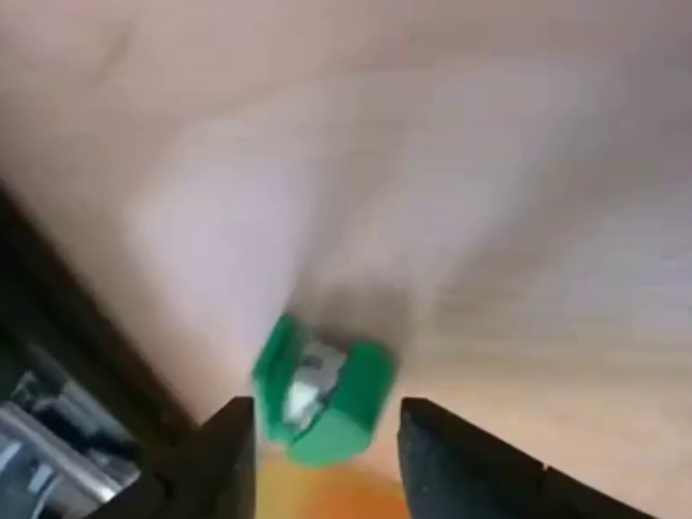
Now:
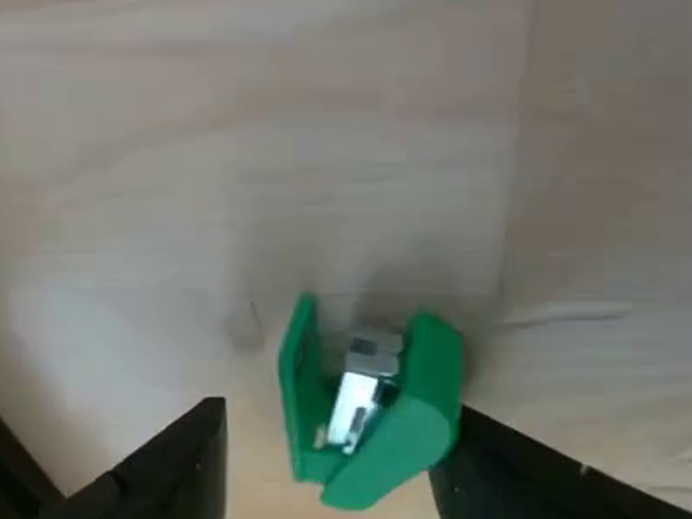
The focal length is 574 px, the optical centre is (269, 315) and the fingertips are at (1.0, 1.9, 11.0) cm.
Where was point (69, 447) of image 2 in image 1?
[185, 348]
